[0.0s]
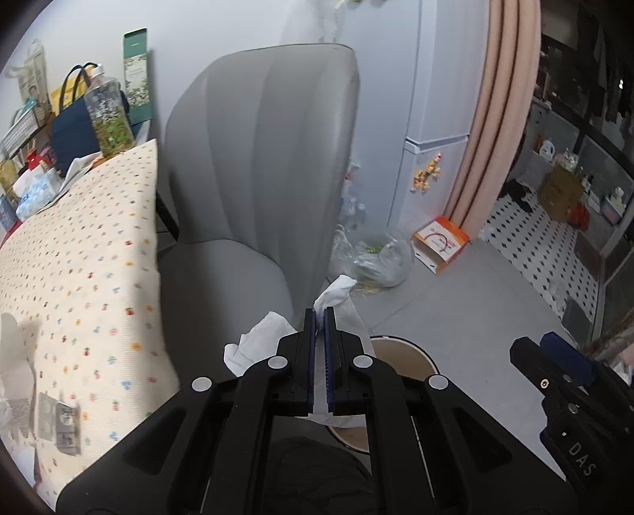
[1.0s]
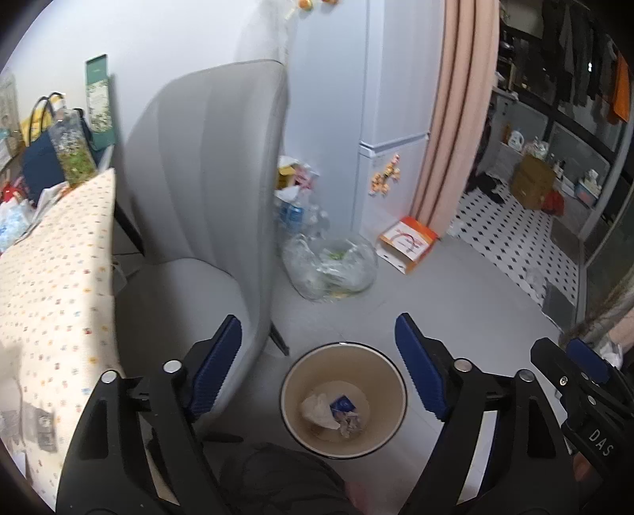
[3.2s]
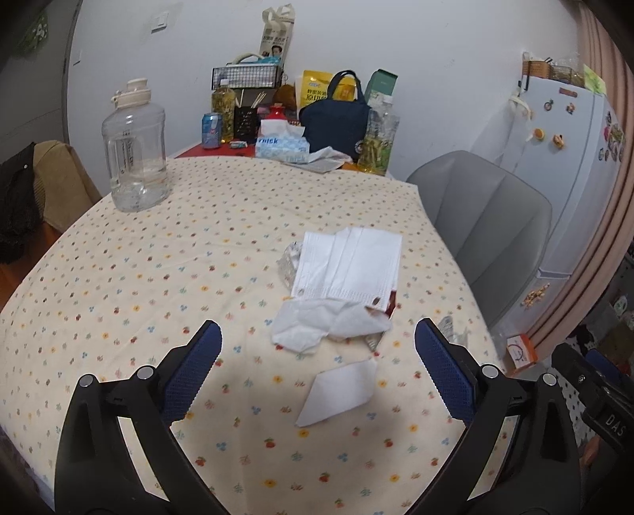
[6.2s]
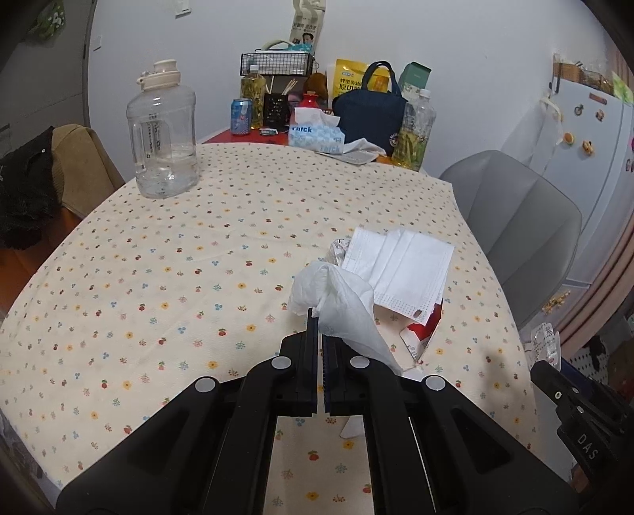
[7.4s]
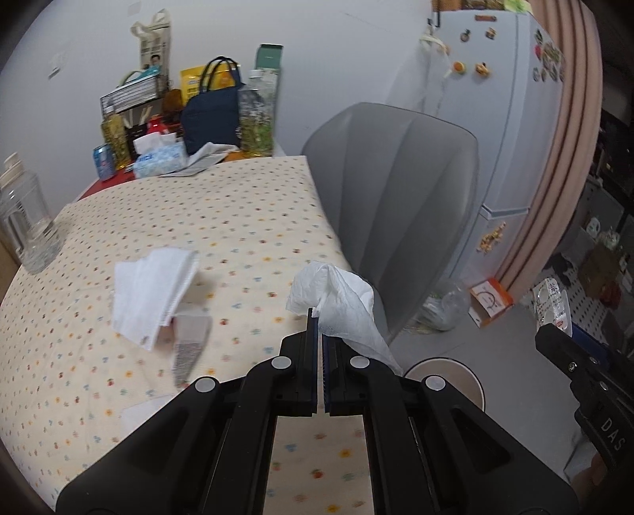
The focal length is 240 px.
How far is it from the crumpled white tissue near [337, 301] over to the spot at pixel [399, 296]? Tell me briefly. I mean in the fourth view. Estimated: 11.1 cm.
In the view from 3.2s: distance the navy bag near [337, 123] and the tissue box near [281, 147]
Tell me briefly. Best guess: 19.6 cm.
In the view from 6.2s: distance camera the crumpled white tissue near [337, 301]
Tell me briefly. 10.4 cm.
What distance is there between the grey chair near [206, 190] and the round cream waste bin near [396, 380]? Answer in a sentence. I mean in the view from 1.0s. I get 54.7 cm.
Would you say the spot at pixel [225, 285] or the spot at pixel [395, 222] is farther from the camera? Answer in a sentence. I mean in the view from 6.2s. The spot at pixel [395, 222] is farther.
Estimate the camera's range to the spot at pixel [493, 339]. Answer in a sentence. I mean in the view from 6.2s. Its depth is about 21.4 cm.
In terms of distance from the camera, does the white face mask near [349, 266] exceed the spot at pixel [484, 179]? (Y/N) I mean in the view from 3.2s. N
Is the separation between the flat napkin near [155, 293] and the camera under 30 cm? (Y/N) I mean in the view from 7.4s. Y
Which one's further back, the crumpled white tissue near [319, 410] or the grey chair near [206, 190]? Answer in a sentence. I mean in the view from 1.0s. It's the crumpled white tissue.
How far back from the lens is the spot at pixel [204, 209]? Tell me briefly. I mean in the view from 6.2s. Roughly 32.5 cm from the viewpoint.
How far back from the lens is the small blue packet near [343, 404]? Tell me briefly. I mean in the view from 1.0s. Depth: 57.0 cm.
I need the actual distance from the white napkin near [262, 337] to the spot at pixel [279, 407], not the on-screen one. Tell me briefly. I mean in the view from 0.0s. Roughly 6.6 cm.
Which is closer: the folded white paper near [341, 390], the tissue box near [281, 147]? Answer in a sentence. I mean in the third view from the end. The folded white paper is in front.
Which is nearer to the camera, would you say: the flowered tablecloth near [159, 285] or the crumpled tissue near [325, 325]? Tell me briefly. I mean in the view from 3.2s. Looks like the crumpled tissue.
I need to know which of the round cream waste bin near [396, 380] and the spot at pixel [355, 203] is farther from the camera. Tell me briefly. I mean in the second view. Probably the spot at pixel [355, 203].
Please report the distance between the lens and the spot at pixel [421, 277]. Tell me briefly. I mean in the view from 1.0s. Around 111.1 cm.
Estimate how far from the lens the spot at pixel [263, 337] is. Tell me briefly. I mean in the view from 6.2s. Somewhere near 19.4 cm.
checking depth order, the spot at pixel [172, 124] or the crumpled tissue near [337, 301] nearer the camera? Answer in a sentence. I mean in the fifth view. I'd say the crumpled tissue near [337, 301].
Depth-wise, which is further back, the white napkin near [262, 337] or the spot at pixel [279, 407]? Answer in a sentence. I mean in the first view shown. The white napkin near [262, 337] is further away.
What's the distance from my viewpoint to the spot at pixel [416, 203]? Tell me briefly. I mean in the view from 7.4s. Close to 50.5 cm.
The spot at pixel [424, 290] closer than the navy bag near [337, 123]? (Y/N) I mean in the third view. Y
